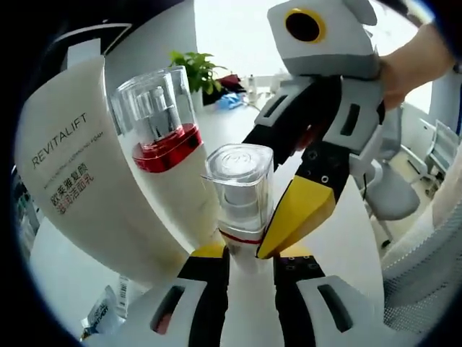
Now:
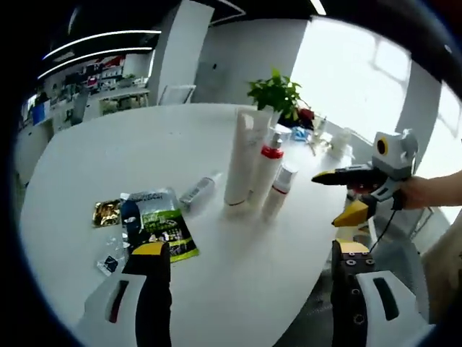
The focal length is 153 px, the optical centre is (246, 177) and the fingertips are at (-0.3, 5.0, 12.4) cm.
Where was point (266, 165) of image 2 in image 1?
[172, 185]
